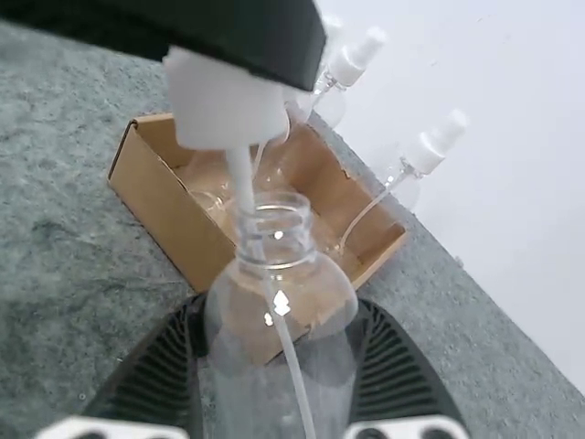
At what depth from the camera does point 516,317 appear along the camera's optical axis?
1.430 ft

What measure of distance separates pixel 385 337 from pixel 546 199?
357 millimetres

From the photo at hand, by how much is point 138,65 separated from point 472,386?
0.392m

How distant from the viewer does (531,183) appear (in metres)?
0.395

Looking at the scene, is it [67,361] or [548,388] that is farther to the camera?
[548,388]

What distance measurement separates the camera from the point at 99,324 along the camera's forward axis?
8.20 inches

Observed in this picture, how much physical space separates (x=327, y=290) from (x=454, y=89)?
0.360 m

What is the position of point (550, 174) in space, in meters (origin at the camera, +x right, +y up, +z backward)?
(0.231, 0.043, -0.384)

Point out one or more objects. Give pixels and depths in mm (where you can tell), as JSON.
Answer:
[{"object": "cardboard box", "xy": [170, 214], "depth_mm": 232}, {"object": "clear open bottle", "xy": [274, 306]}]

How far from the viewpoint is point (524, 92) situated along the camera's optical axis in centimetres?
37.7

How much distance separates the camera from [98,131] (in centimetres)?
28.7

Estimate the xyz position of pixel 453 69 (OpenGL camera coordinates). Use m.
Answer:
(0.149, 0.147, -0.404)

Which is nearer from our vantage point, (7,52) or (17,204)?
(17,204)

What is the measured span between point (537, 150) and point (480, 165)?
0.051 meters

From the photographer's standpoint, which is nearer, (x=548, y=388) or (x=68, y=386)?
(x=68, y=386)

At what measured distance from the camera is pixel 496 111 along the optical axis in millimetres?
393

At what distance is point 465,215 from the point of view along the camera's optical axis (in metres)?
0.437

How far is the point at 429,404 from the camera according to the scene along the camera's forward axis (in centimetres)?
8.4
